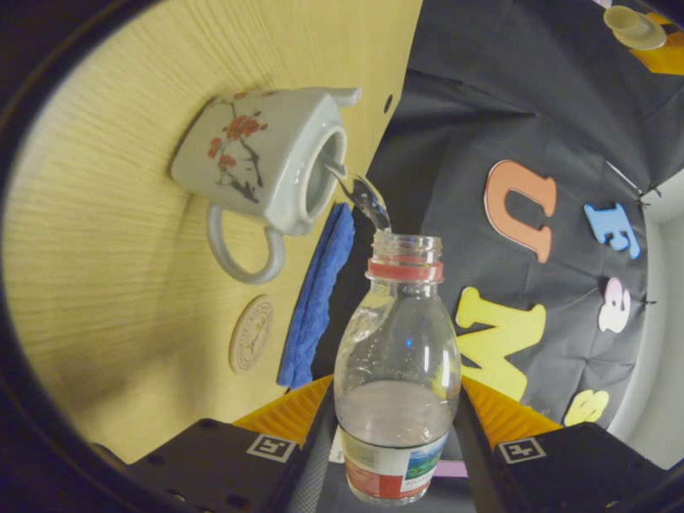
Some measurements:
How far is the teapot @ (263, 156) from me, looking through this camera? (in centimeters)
7.9cm
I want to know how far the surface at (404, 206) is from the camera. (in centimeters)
70.4cm
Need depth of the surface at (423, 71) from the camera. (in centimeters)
73.2cm
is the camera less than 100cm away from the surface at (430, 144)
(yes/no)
Yes
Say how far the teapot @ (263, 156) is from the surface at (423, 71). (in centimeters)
103.1cm
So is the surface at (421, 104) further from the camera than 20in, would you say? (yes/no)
Yes
